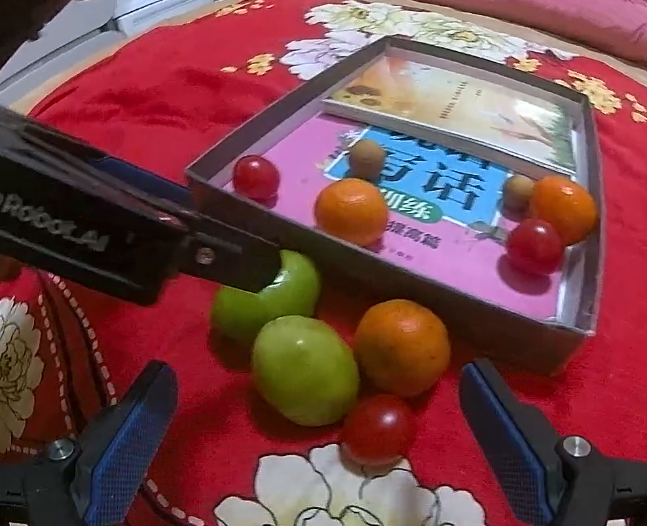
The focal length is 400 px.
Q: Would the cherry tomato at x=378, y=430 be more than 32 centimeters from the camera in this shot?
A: no
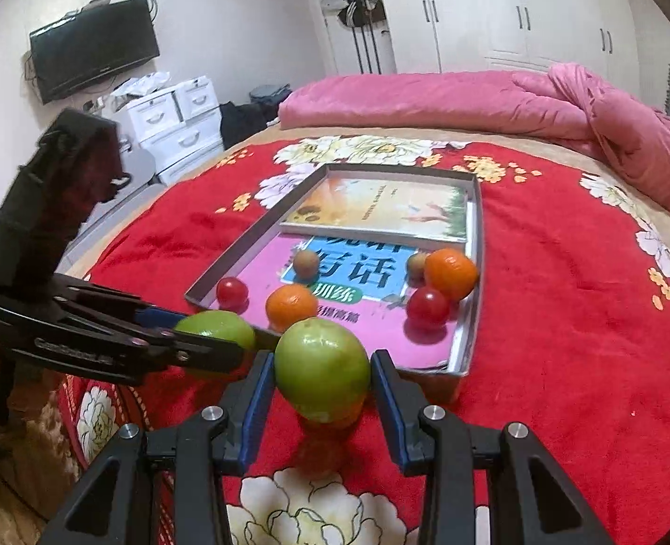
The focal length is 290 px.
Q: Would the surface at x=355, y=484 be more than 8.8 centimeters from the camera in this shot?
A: yes
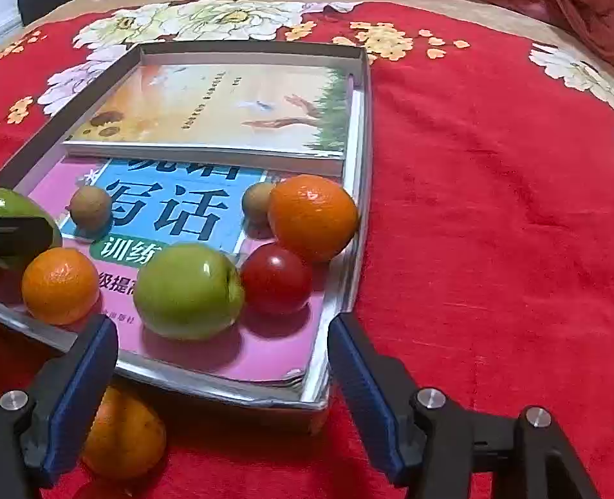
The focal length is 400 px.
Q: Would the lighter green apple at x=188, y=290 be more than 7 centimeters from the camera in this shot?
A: yes
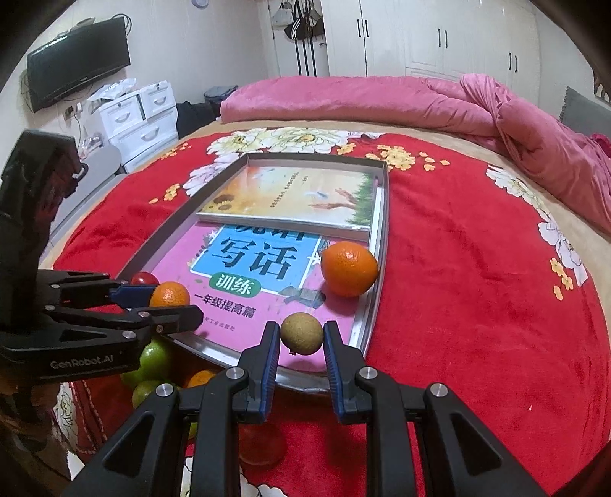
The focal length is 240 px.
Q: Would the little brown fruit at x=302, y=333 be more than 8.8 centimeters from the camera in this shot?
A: yes
